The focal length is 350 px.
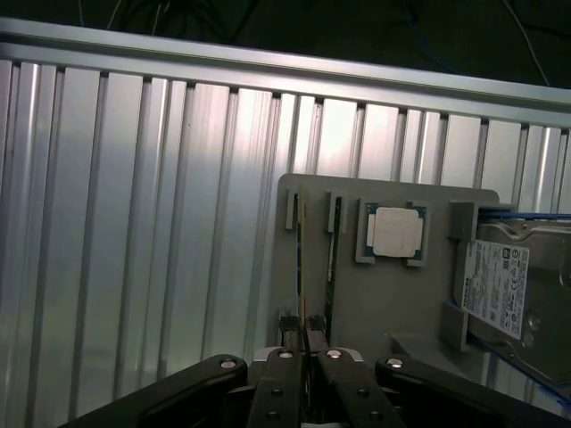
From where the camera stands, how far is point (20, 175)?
0.322 meters

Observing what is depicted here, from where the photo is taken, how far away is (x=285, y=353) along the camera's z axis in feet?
0.367

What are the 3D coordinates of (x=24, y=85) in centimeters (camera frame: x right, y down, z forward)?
(-23.9, -12.3, 32.0)

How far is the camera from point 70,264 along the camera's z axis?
32.5cm

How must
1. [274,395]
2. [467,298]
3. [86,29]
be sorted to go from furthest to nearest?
[86,29], [467,298], [274,395]

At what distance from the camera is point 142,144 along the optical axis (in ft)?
1.065

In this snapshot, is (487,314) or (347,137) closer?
(487,314)

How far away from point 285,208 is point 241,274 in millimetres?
74

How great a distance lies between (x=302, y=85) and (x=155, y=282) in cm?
22.9

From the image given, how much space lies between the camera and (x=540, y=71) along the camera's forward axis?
1.166 meters

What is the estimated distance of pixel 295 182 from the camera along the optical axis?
32.0 centimetres

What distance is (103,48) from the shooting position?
32.2 cm

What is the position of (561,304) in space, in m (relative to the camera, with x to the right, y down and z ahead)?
(0.160, 0.050, 0.200)

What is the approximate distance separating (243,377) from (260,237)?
0.232 m

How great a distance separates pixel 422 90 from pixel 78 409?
17.45 inches

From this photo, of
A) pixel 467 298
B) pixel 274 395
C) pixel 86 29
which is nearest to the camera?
pixel 274 395

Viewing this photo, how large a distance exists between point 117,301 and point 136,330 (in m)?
0.032

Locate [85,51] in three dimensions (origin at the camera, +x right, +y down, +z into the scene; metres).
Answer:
(-0.185, -0.155, 0.322)

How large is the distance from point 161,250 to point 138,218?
0.037 m

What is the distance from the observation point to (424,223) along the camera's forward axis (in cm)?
31.2

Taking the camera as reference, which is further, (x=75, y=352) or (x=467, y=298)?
(x=75, y=352)

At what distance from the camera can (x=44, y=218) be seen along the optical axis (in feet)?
1.062

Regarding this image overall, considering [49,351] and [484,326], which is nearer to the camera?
[484,326]
